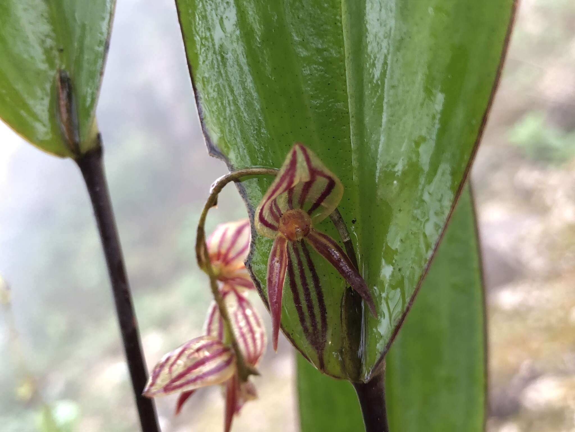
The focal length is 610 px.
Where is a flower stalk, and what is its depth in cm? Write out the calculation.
Position in the image: (207, 264)
Edges: (223, 175), (242, 381)
Size in the image = √((242 − 223)² + (381 − 175)²) = 207 px
Physical size ≈ 3.1 cm
Depth = focal length × physical size ÷ size in the image = 610 × 3.1 ÷ 207 = 9.1 cm
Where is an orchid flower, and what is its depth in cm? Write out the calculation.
Position in the image: (296, 224)
Edges: (298, 143), (312, 342)
Size in the image = √((312 − 298)² + (342 − 143)²) = 199 px
Physical size ≈ 2.3 cm
Depth = focal length × physical size ÷ size in the image = 610 × 2.3 ÷ 199 = 7.1 cm
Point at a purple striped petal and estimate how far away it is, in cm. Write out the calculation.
Position in the image: (308, 298)
Edges: (295, 242), (323, 368)
Size in the image = √((323 − 295)² + (368 − 242)²) = 129 px
Physical size ≈ 1.5 cm
Depth = focal length × physical size ÷ size in the image = 610 × 1.5 ÷ 129 = 7.1 cm
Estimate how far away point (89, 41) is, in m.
0.086
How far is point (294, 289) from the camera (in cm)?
7.4
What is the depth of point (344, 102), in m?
0.075
